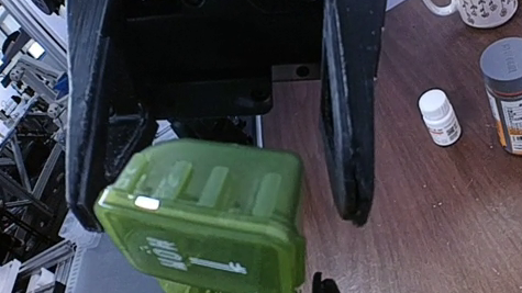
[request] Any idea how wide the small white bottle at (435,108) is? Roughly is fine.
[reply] Around 3 cm.
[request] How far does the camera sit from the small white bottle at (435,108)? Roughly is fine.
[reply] Around 35 cm.
